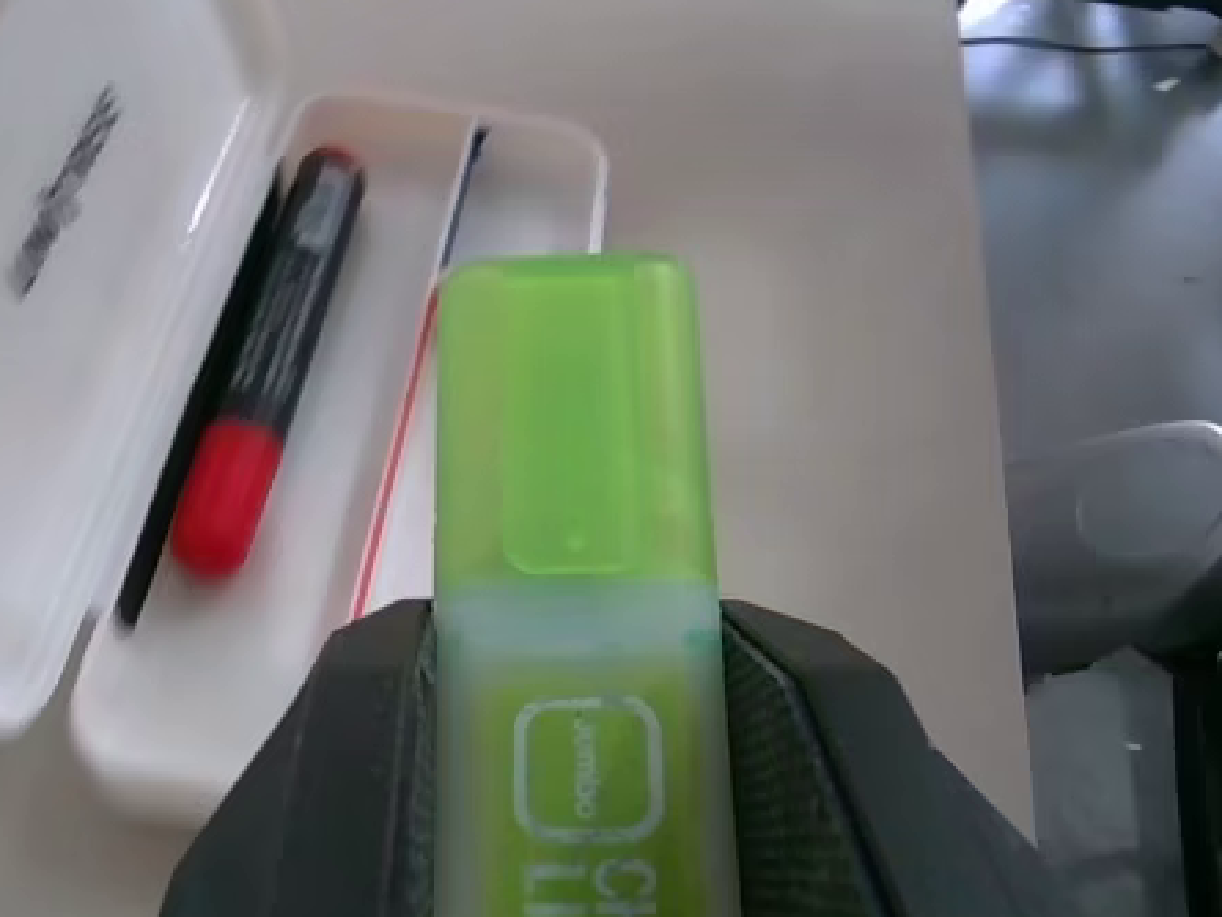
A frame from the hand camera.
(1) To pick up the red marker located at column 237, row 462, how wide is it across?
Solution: 1.5cm
